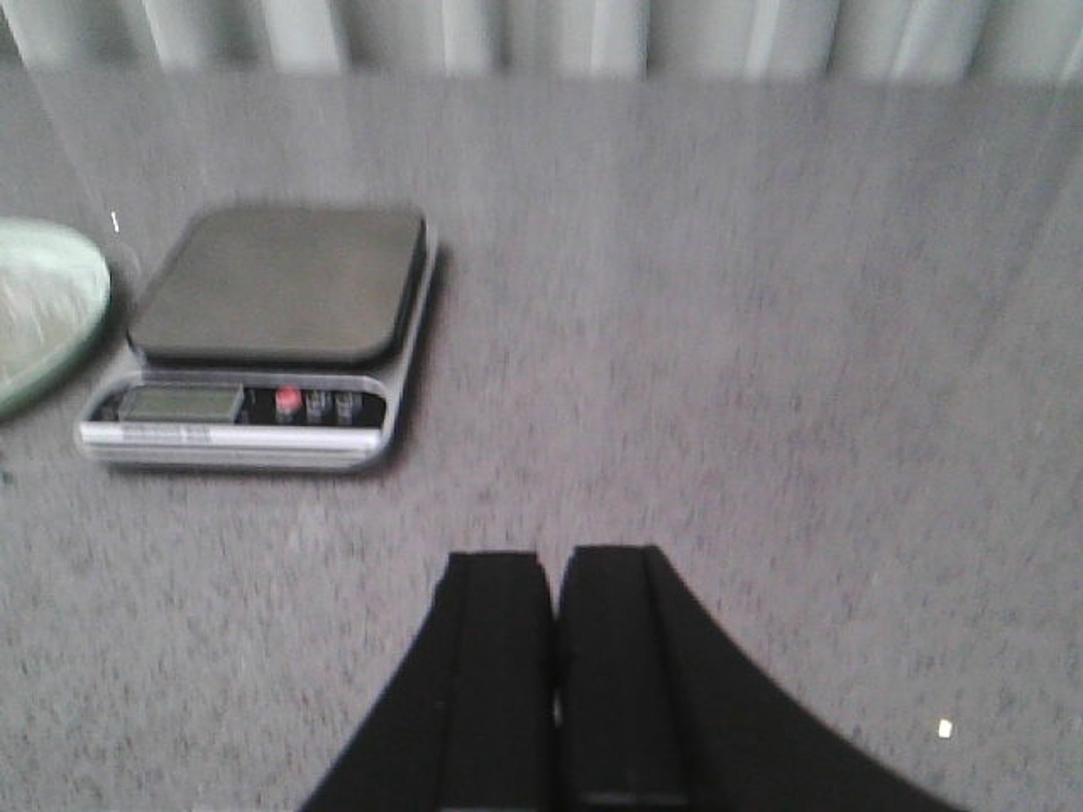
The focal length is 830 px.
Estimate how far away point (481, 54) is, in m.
0.732
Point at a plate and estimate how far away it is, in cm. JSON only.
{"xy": [54, 271], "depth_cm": 50.0}
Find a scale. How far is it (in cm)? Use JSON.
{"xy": [264, 359], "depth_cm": 41.0}
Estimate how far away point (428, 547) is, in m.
0.365
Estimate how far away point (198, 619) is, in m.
0.342
